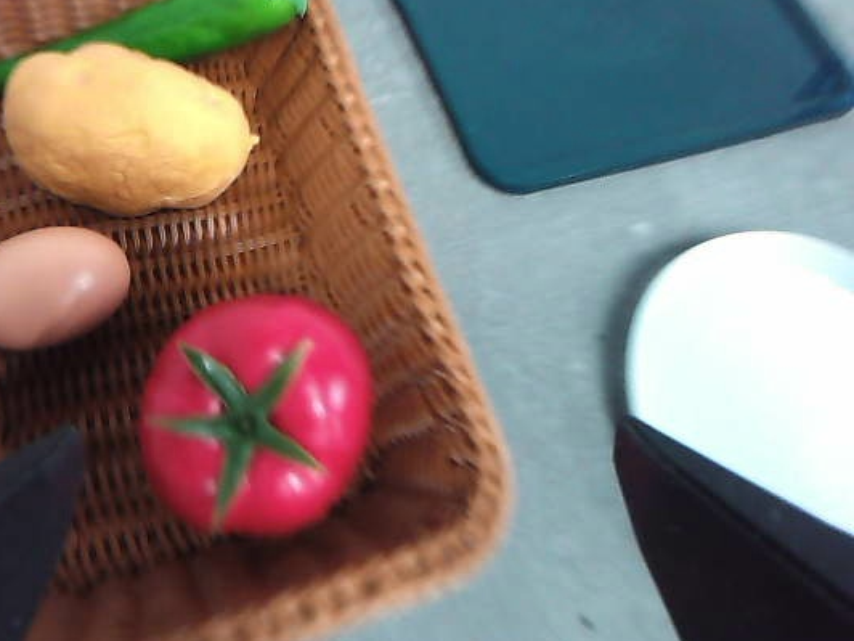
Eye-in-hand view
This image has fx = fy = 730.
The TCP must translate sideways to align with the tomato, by 3.1 cm to the left.
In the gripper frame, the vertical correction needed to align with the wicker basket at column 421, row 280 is 2.9 cm down.
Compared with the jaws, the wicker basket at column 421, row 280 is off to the right.
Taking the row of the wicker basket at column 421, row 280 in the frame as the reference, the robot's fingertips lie below it.
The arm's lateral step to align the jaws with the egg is 11.1 cm to the left.
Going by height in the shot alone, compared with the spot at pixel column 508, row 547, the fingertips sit higher.
